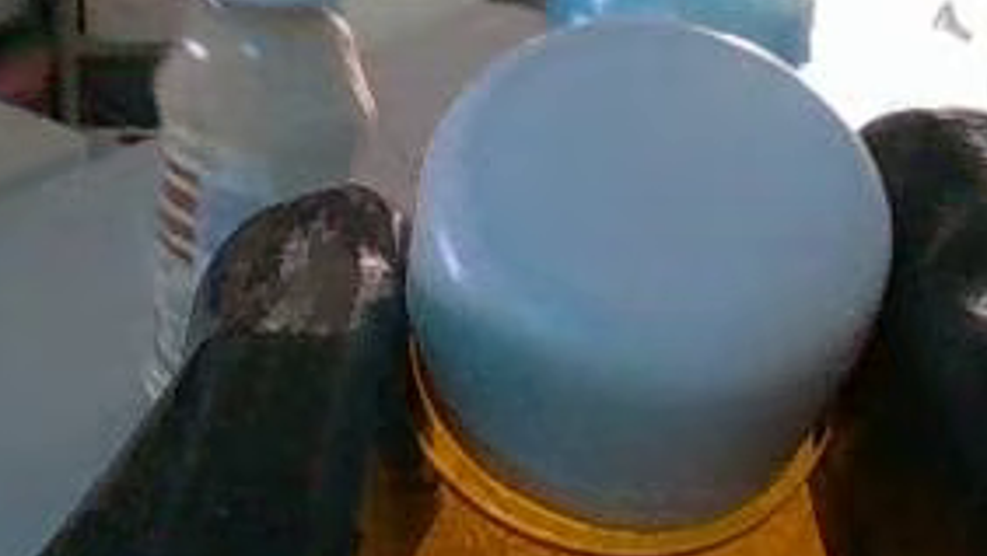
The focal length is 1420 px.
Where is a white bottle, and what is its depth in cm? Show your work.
Position in the image: (260, 82)
Edges: (158, 138), (360, 143)
Apparent span = √((360 − 158)² + (143 − 138)²) = 202 px
Real span ≈ 4.8 cm
Depth = focal length × real span ÷ apparent span = 1420 × 4.8 ÷ 202 = 33.7 cm
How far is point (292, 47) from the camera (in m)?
0.332
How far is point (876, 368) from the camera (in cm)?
8.1
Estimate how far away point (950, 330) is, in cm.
7.5
